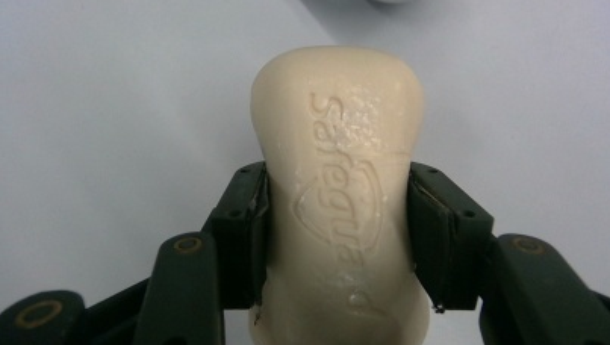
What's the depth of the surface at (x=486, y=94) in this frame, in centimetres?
19.6 centimetres

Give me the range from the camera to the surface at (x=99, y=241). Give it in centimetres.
18.1 centimetres

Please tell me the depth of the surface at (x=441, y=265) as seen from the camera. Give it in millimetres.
74 millimetres

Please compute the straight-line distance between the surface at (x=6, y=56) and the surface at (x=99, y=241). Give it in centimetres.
11.6 centimetres

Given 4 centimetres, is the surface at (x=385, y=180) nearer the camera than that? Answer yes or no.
no

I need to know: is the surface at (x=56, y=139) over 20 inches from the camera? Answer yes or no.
no

